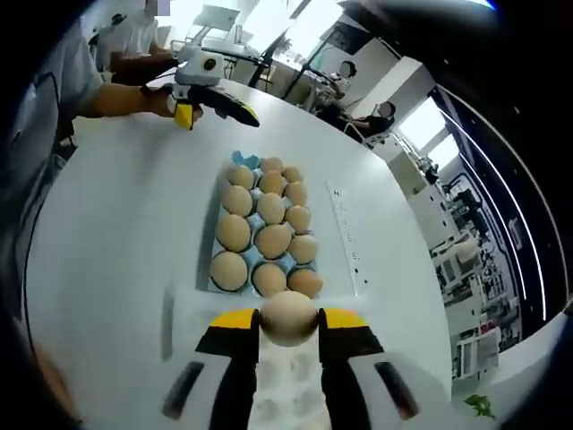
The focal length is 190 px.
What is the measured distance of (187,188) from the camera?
25.7 cm

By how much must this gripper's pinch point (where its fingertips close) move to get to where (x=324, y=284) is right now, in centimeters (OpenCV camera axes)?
(4.8, 4.8, 17.1)

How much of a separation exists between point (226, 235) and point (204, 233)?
5.4 cm

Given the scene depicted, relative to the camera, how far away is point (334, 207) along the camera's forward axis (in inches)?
16.95

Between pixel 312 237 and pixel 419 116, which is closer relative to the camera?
pixel 312 237

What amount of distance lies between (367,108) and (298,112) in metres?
3.79

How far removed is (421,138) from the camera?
4.43 m

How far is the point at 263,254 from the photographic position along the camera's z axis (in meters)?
0.23

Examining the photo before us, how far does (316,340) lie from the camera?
0.674 ft

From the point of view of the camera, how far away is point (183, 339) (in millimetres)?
136

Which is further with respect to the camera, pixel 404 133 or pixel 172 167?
pixel 404 133

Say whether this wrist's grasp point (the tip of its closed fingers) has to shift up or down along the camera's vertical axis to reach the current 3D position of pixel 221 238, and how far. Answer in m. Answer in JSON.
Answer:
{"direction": "up", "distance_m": 0.037}

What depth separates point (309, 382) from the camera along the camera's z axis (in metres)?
0.17

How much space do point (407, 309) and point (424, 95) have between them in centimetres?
476.5

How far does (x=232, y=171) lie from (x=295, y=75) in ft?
6.61

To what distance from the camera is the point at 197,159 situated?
29.5 cm

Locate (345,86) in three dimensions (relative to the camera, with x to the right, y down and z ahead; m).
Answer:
(0.714, -1.734, 1.875)

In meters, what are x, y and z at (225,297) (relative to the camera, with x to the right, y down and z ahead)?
(-0.068, 0.080, 0.181)

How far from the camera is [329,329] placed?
0.08 meters

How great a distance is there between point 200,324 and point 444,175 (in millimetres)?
7292

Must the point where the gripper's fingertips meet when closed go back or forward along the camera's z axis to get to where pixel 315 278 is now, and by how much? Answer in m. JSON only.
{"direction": "forward", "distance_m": 0.104}

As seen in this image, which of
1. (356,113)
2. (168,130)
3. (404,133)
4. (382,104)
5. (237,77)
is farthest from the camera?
(404,133)

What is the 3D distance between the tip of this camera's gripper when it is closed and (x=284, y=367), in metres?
0.12

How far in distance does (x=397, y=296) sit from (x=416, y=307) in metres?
0.12

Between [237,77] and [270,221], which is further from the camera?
[237,77]

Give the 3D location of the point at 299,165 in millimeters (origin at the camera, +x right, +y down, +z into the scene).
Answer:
(25, -140, 449)

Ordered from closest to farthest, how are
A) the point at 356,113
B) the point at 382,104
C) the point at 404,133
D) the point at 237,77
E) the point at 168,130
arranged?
the point at 168,130 < the point at 382,104 < the point at 237,77 < the point at 356,113 < the point at 404,133
